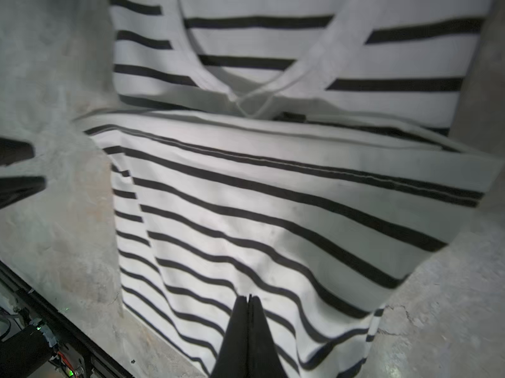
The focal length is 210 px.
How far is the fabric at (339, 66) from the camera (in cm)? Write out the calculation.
True span ≈ 19.1 cm
Edges: (114, 66), (468, 66)
Span in the image = 468 − 114 = 354 px
Depth = focal length × true span / span in the image = 210 × 19.1 / 354 = 11.3 cm
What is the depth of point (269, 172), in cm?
11.7
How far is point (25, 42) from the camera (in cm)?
19.2
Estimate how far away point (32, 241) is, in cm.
31.2
